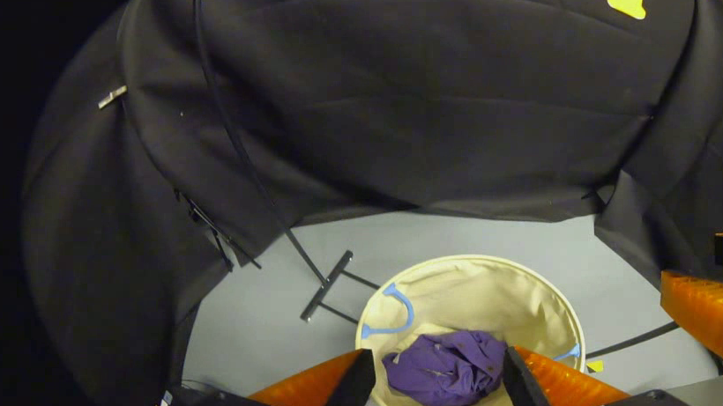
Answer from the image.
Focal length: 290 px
- Along the viewing direction, how far away is point (489, 211) in mm? A rough figure will do. Use a full sentence.
- Point (489, 211) appears at a camera distance of 900 mm.
- Quick one: depth of point (593, 343) in mm? A rough figure will do. Use a full sentence.
- Seen from the camera, point (593, 343) lies at a depth of 607 mm.
- Point (245, 350) is less than 2000 mm from camera, true?
- yes
- How far is point (245, 350) from point (587, 58) in mm? A rough figure will do. Use a full sentence.
- Point (587, 58) lies at a distance from point (245, 350) of about 1363 mm.
- How far is point (216, 174) from me, looking through this camera in mm? A rough figure will do. Use a full sentence.
- The distance from the camera to point (216, 174) comes out to 796 mm.
- Which has the larger depth value, point (470, 194) or point (414, 62)? Use a full sentence.
- Out of point (470, 194) and point (414, 62), the one further from the camera is point (470, 194).
